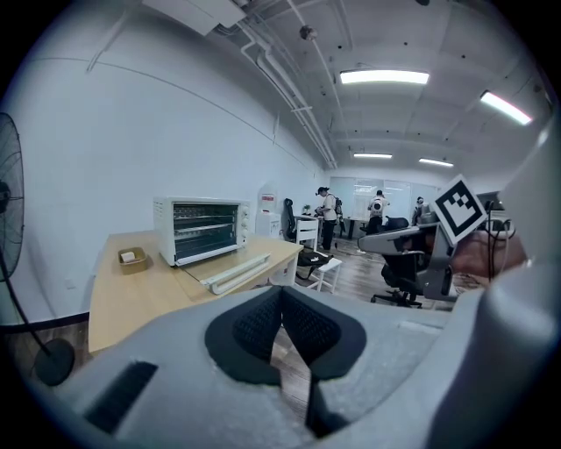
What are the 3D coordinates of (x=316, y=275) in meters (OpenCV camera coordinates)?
(0.551, 0.820, 1.904)

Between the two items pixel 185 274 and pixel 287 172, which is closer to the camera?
pixel 185 274

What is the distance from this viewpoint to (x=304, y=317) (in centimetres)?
7.7

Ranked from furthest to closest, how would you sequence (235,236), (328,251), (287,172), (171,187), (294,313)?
1. (328,251)
2. (287,172)
3. (171,187)
4. (235,236)
5. (294,313)

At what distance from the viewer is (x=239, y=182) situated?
5.663 ft

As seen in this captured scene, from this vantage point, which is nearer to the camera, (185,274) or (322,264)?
(185,274)

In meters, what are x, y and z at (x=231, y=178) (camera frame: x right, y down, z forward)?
(-0.629, -0.564, 1.602)

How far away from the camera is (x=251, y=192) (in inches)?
76.80

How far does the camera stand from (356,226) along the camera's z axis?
4.47m

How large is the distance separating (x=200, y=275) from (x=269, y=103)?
9.195ft

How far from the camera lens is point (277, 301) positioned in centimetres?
9.6

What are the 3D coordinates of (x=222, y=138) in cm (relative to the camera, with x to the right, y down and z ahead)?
(-70.4, -101.5, 136.4)

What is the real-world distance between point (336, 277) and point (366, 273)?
3.457ft

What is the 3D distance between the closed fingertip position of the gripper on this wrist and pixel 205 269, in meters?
0.48

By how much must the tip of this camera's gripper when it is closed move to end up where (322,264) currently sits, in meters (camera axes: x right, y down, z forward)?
(0.422, 0.386, 1.197)

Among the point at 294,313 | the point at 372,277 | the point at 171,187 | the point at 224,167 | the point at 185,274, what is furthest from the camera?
the point at 372,277

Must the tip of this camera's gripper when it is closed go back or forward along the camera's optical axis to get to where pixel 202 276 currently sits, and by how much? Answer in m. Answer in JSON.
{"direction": "forward", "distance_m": 0.299}

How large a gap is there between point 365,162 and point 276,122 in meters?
4.28

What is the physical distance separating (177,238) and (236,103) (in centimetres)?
193.2

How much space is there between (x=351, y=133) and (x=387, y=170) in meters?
2.06

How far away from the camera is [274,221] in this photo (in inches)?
83.70

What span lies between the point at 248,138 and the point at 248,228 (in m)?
1.62

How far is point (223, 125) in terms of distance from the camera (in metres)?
1.33

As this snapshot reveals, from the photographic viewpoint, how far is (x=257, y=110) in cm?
173.7

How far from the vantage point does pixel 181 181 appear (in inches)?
42.35

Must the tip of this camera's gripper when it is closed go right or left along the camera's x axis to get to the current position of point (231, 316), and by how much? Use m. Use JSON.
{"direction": "left", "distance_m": 0.036}

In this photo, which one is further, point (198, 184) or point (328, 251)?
point (328, 251)
